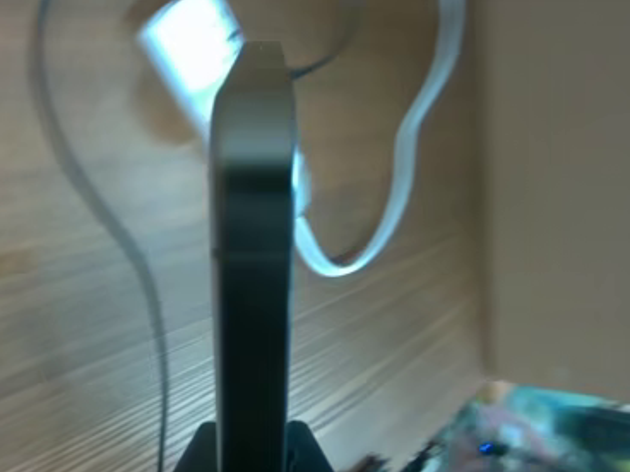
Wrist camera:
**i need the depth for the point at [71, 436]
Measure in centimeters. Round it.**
37cm

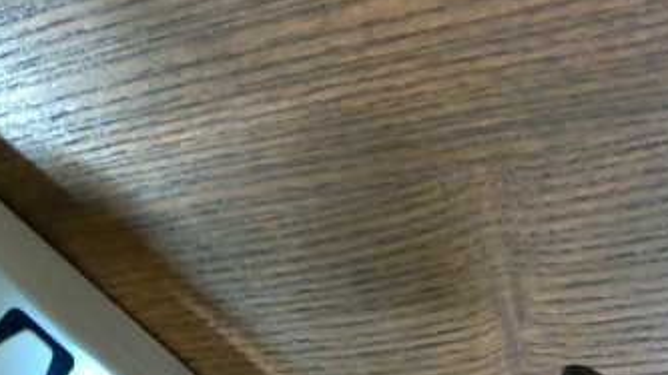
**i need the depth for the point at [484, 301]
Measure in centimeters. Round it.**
12cm

